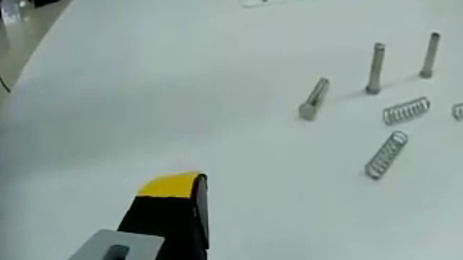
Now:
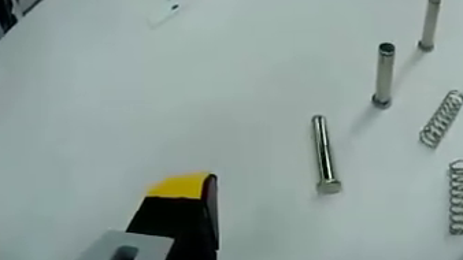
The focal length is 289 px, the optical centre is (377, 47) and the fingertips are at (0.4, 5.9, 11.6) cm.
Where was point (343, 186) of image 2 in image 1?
[316, 117]
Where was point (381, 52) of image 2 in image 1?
[375, 49]
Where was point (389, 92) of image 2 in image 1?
[377, 84]
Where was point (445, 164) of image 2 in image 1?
[389, 135]
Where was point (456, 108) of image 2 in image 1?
[420, 110]
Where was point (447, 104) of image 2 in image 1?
[413, 103]
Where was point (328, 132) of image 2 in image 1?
[326, 90]
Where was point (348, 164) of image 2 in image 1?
[328, 110]
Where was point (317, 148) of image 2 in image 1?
[313, 94]
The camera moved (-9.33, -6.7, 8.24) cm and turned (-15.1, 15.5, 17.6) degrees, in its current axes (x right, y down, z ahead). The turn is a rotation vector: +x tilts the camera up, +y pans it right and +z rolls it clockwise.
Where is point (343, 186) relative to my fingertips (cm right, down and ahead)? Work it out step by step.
Match in image 1: (316, 117)
Lens distortion: too large to triangulate
Depth ≈ 17.5 cm
Right of the camera ≈ -2.3 cm
Down from the camera ≈ 9.2 cm
Offset = (right, down, depth) - fingertips = (-2.3, 9.2, 17.5) - (0.4, 5.9, 11.6) = (-2.7, 3.3, 5.9) cm
Between the fingers? no
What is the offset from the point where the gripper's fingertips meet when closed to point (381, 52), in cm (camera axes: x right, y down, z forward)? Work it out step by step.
Match in image 1: (375, 49)
Lens distortion: small
With the camera's turn undone = (375, 49) rotated by (15.1, -15.5, -17.6) degrees = (283, -16)
Parallax in x = 283 - 381 = -98 px
Pixels from centre = 283 - 377 = -94 px
Depth = (focal length · move right - pixels from centre · move ahead) / parallax = (289 · (-9.33) - (-94) · 8.24) / (-98) = (-2696.37 - (-774.56)) / (-98) = -1921.81 / (-98) = 19.6 cm
Right of the camera = (x - centre x) · depth / focal length = (381 - 377) · 19.6 / 289 = 0.3 cm
Down from the camera = (y - centre y) · depth / focal length = (52 - 47) · 19.6 / 289 = 0.3 cm
Offset = (right, down, depth) - fingertips = (0.3, 0.3, 19.6) - (0.4, 5.9, 11.6) = (-0.1, -5.6, 8.0) cm
Between the fingers? no
